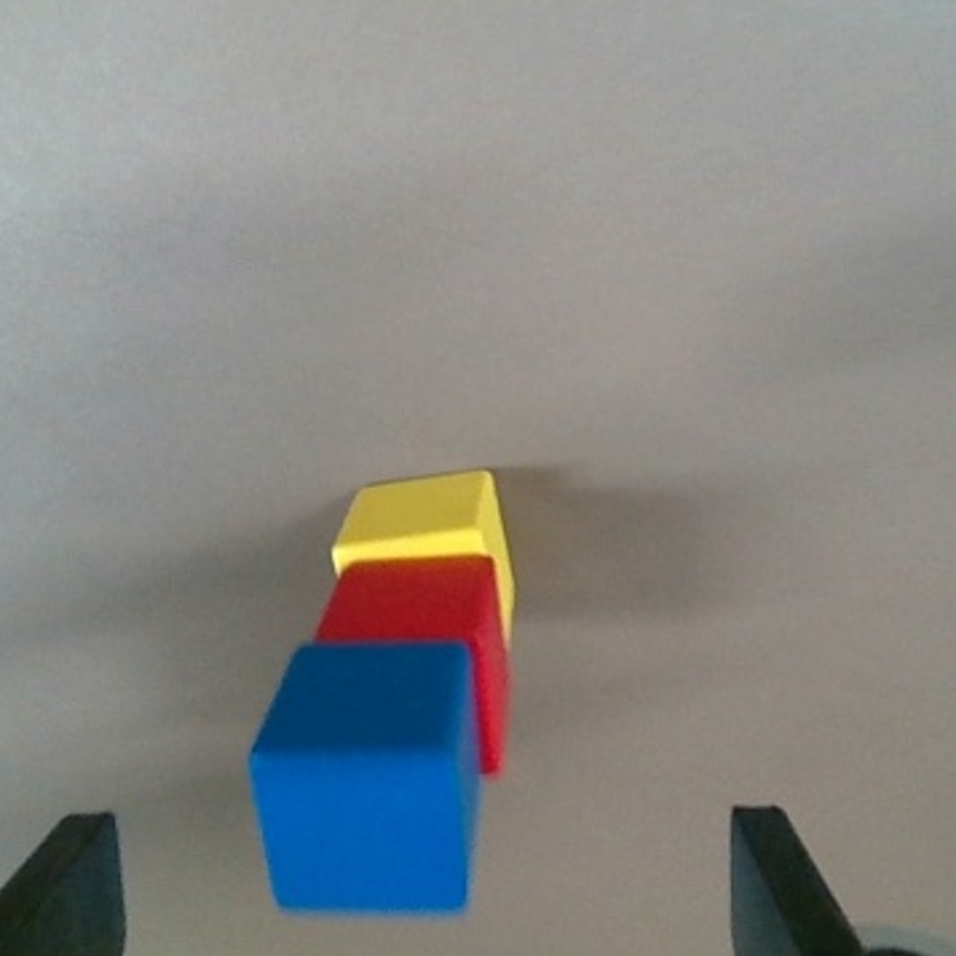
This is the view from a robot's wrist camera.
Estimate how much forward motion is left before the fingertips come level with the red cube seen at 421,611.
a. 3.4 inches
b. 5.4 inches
b

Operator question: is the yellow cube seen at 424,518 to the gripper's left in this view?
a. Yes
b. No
a

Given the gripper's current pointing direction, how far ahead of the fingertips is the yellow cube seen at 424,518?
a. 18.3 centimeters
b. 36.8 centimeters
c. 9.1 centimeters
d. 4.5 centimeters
a

